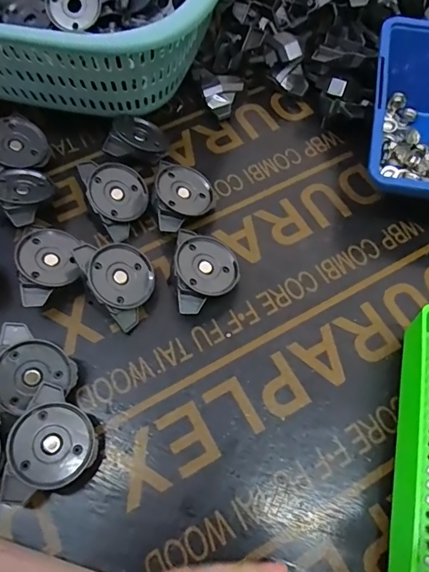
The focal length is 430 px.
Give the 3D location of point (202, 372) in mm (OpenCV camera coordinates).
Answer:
(-7, 54, 267)

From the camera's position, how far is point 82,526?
9.08 inches

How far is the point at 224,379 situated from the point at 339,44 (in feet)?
0.954

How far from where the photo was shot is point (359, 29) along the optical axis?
0.370 metres

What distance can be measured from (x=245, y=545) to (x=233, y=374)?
91 millimetres

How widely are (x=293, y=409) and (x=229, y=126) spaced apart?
23.4 centimetres

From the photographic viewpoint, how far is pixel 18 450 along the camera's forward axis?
22.3cm

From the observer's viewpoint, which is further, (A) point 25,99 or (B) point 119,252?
(A) point 25,99

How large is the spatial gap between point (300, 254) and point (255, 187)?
6.7 centimetres

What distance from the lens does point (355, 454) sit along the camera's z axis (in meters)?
0.246

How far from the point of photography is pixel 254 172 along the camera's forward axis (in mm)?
336

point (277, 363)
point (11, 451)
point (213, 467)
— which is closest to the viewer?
point (11, 451)

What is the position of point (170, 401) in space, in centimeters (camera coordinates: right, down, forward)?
(-2.6, 6.9, 25.9)

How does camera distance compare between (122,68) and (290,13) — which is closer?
(122,68)

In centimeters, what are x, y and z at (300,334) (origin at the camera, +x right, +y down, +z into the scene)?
(5.6, 3.1, 27.9)

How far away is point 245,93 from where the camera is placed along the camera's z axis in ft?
1.227

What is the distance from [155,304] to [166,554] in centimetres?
14.4

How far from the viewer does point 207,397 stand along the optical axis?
260mm

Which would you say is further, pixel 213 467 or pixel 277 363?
pixel 277 363

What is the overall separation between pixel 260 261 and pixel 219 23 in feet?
0.785

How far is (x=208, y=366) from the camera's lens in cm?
26.9

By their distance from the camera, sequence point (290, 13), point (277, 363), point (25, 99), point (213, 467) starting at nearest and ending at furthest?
point (213, 467)
point (277, 363)
point (25, 99)
point (290, 13)

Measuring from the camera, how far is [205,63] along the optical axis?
1.252 ft
